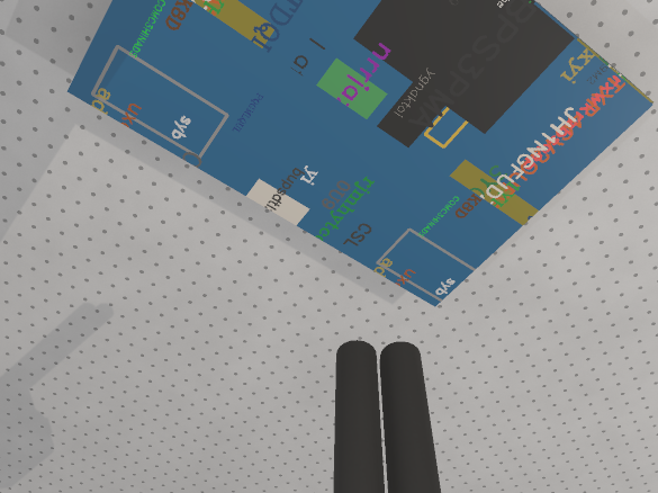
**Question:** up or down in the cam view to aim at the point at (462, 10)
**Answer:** Up

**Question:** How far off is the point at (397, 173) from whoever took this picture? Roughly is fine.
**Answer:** 13 in

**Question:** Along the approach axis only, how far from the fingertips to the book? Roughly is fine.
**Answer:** 7 in

